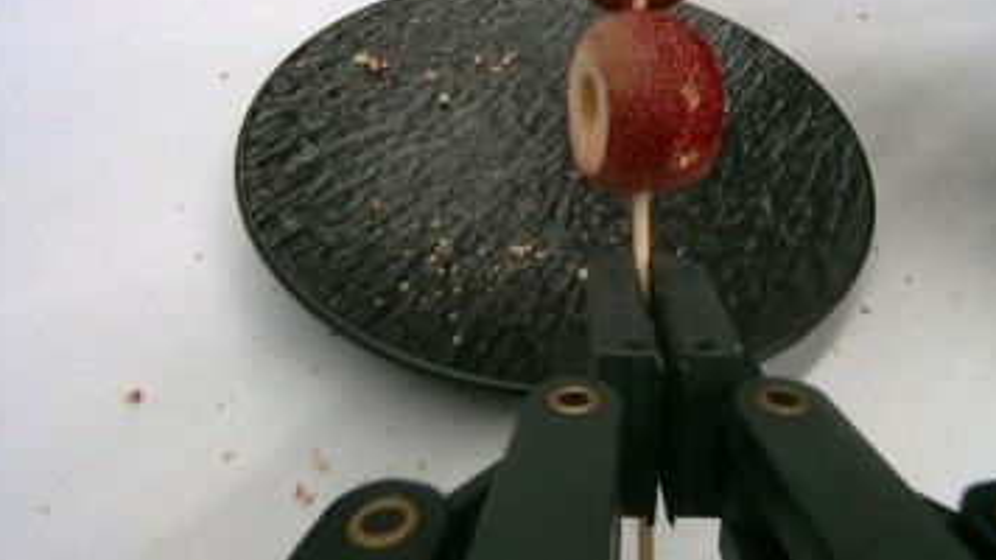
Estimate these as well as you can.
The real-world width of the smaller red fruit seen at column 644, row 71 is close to 2 cm.
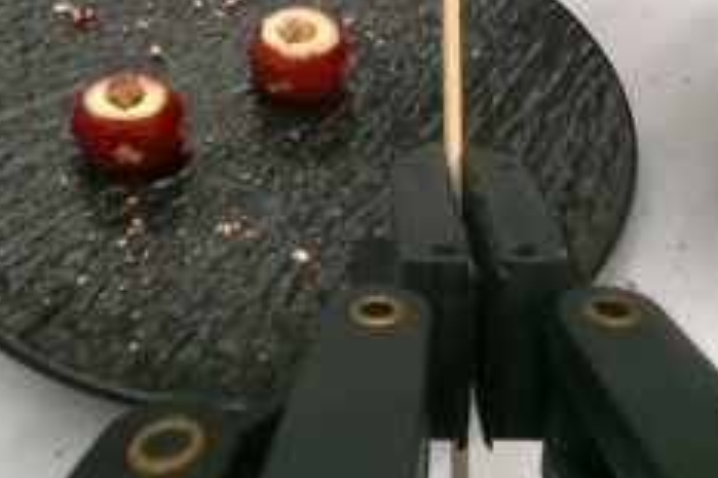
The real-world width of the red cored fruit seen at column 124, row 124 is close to 3 cm.
